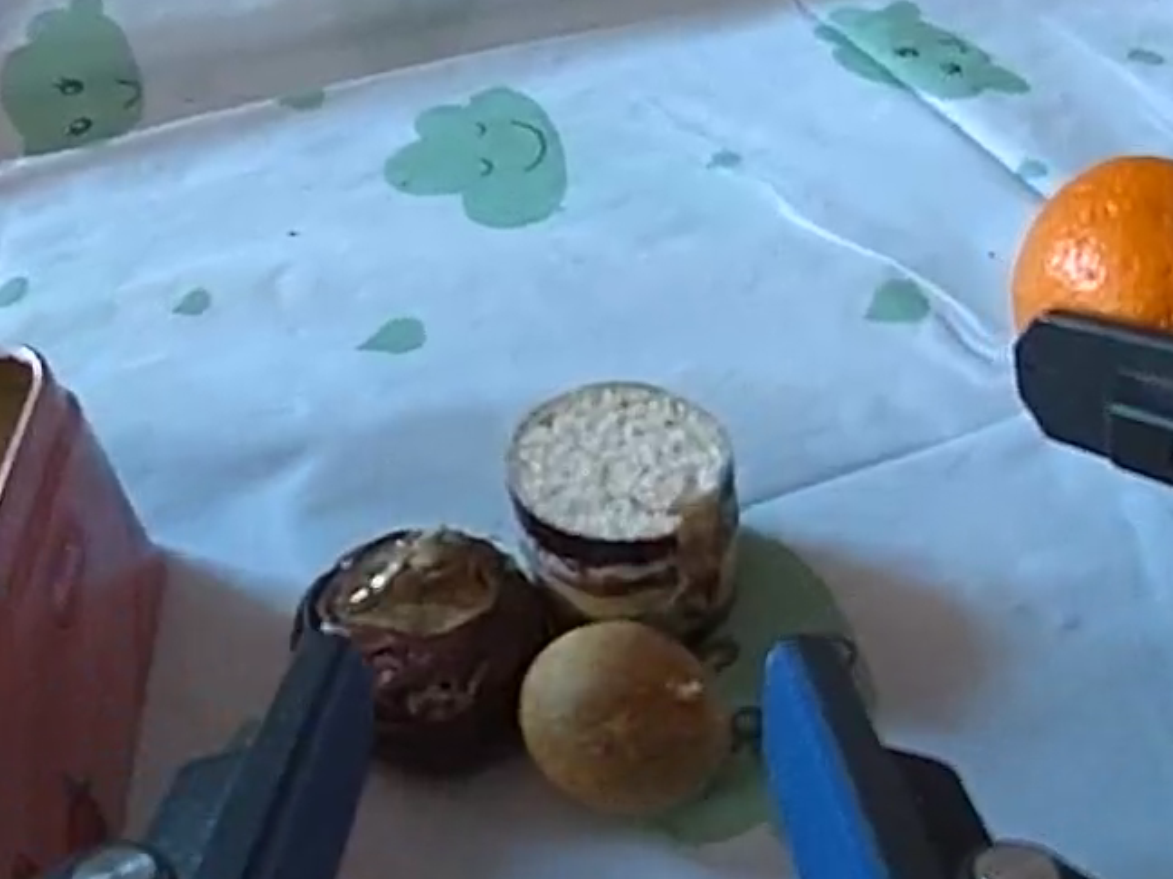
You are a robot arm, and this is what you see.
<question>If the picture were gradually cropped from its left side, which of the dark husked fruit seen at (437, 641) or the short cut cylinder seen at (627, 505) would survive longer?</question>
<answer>the short cut cylinder</answer>
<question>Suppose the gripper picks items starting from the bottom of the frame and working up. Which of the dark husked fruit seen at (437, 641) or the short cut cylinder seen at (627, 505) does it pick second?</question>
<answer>the short cut cylinder</answer>
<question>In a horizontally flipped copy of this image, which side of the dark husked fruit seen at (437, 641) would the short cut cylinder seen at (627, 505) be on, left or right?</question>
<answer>left</answer>
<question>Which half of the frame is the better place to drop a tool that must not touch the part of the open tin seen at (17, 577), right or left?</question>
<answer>right</answer>
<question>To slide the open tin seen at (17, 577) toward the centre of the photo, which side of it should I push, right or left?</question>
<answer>left</answer>
